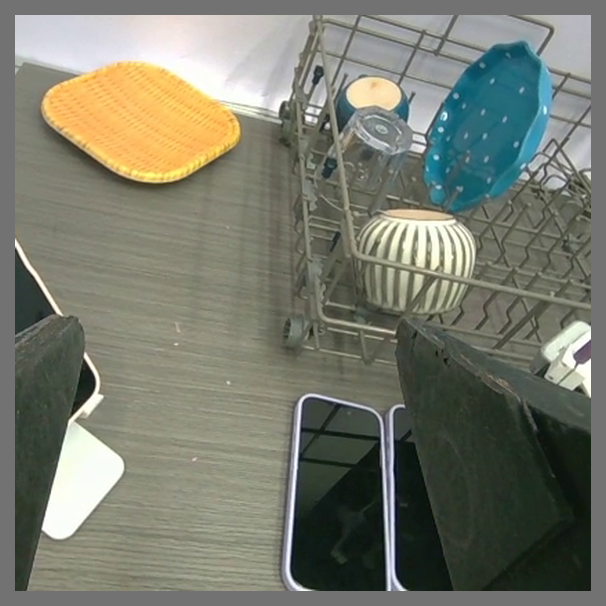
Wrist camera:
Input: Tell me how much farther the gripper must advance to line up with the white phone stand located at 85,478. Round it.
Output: 0.04 metres
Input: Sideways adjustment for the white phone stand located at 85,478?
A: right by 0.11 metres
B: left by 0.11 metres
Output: B
